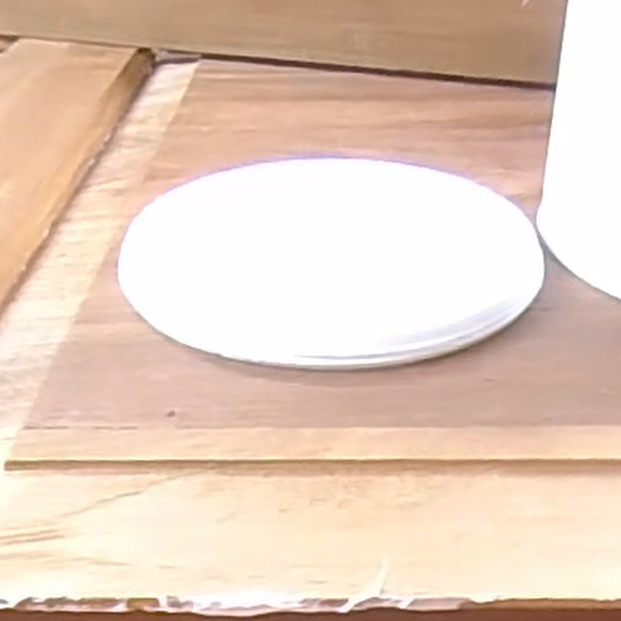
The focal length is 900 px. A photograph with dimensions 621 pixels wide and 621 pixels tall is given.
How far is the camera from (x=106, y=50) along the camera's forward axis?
0.685 m

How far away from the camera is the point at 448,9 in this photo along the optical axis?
0.608 m

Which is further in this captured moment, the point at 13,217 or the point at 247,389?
the point at 13,217

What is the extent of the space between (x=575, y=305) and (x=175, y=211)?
178 millimetres

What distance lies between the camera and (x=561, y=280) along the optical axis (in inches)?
14.68

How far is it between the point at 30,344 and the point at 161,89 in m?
0.342

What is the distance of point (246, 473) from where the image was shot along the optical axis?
275mm

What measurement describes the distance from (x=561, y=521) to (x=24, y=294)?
0.242m

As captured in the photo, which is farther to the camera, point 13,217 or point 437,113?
point 437,113

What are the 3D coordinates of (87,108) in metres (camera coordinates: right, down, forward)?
(-0.139, -0.125, 0.570)

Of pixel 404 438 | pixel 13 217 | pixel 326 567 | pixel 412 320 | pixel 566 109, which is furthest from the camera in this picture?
pixel 13 217

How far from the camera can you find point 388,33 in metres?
0.636

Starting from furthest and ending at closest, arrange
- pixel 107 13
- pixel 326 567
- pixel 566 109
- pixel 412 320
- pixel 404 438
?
1. pixel 107 13
2. pixel 566 109
3. pixel 412 320
4. pixel 404 438
5. pixel 326 567

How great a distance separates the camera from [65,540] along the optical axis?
10.15 inches

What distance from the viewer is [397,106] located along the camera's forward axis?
0.586 meters

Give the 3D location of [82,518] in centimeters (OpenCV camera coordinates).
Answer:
(-6.7, 6.1, 26.4)

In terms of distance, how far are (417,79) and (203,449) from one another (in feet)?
1.386

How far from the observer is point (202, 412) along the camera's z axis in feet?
0.980

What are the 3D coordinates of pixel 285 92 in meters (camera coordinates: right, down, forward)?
(-0.017, -0.147, 0.616)

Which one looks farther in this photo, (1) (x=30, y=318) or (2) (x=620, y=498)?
(1) (x=30, y=318)

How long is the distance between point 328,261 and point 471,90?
0.908 feet

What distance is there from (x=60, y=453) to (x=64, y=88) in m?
0.380

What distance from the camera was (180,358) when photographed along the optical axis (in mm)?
328
